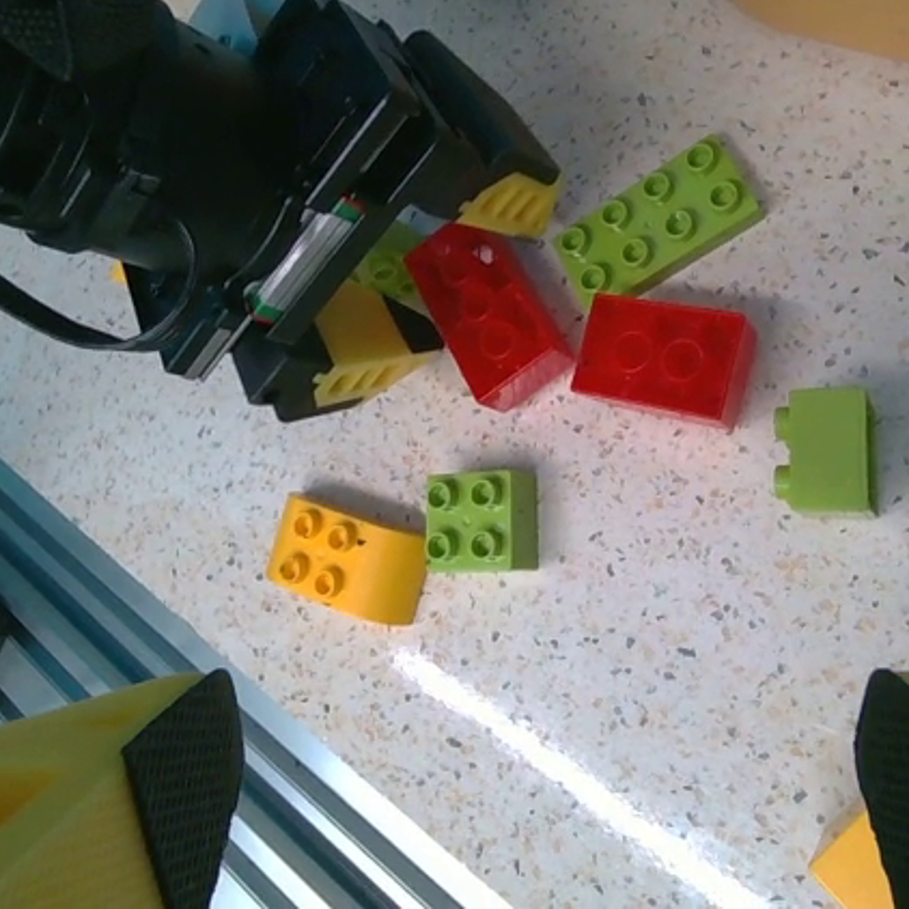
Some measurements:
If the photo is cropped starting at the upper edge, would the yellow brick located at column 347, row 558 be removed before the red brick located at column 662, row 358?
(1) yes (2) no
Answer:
(2)
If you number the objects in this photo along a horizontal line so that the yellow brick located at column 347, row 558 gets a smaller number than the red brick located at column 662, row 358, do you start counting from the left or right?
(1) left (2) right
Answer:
(1)
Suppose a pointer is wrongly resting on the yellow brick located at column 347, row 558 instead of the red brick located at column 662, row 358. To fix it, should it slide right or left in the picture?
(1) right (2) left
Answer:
(1)
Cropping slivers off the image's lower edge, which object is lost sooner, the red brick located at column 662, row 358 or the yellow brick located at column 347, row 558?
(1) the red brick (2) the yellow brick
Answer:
(2)
